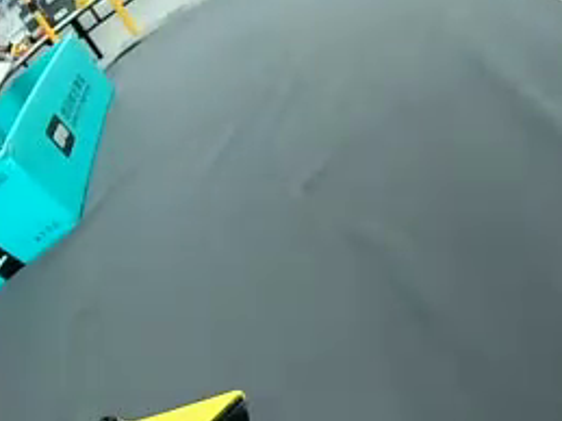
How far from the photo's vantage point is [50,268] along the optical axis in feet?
1.890

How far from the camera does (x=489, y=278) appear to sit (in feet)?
0.914

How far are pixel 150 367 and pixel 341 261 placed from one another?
19.5 centimetres

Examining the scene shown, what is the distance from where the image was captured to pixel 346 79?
0.500 meters

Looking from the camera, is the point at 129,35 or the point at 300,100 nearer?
the point at 300,100

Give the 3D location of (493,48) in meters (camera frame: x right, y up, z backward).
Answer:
(0.214, 0.175, -0.424)

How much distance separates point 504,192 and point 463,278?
0.260 feet

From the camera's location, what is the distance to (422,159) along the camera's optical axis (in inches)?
14.67

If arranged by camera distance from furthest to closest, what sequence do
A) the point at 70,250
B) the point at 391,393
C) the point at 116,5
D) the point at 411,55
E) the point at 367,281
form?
the point at 116,5
the point at 70,250
the point at 411,55
the point at 367,281
the point at 391,393

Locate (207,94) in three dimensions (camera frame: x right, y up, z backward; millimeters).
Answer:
(-111, 163, -640)

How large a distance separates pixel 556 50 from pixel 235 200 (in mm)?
358

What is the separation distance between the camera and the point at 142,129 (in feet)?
2.228

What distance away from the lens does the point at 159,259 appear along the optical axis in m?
0.462

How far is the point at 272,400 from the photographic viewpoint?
30.5 cm

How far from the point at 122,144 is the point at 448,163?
0.510m

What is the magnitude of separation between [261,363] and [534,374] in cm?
19.2

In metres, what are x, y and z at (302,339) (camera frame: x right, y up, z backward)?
(0.013, -0.093, -0.323)

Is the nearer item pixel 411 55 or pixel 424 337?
pixel 424 337

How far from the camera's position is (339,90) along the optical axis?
49.2 cm

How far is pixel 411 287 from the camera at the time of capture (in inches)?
12.01

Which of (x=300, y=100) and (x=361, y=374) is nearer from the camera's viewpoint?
(x=361, y=374)

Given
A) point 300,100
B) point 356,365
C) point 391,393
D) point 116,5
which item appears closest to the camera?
point 391,393

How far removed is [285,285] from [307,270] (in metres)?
0.021
